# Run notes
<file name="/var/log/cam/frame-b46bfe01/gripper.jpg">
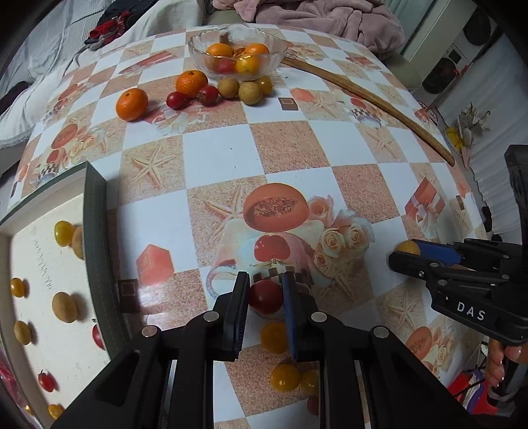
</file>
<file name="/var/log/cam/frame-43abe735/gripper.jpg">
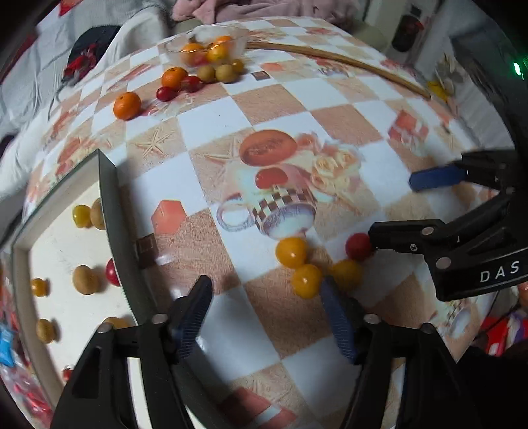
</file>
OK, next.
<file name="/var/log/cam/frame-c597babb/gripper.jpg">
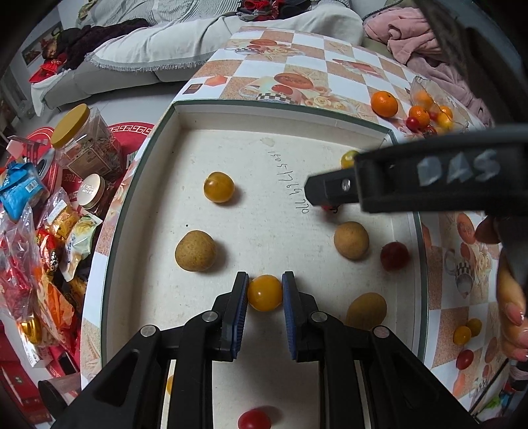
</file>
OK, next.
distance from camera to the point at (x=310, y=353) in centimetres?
Looks like 6.6 cm.
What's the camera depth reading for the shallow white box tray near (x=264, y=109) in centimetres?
I'd say 15.6 cm.
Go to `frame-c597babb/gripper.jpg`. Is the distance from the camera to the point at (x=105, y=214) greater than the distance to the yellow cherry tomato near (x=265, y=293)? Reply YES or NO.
YES
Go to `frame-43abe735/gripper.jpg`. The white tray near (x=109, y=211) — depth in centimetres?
12.1 cm, roughly.
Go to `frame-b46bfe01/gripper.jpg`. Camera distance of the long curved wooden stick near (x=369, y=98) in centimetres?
Its depth is about 23.4 cm.
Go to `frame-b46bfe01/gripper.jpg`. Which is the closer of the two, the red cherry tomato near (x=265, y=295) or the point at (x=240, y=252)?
I'd say the red cherry tomato near (x=265, y=295).
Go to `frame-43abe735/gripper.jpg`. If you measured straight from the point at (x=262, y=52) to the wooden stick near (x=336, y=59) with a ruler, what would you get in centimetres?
12.2 cm
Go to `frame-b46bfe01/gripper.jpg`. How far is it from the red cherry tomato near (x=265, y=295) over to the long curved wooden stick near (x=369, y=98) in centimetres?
Around 30.5 cm.
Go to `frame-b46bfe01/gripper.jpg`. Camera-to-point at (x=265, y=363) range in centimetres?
Maybe 12.2 cm.
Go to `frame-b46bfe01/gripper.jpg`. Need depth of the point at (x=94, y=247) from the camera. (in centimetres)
10.5 cm, roughly.
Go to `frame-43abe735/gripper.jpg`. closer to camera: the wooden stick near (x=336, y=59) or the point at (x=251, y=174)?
The point at (x=251, y=174), it seems.
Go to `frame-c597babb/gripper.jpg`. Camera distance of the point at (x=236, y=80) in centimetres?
About 21.4 cm from the camera.
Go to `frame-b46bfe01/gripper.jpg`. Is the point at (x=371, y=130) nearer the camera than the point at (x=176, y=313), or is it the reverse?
the point at (x=176, y=313)
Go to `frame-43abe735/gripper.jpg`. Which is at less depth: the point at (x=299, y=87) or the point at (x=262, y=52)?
The point at (x=299, y=87) is closer to the camera.
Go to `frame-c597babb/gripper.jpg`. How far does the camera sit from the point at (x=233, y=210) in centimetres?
It's 14.6 cm away.
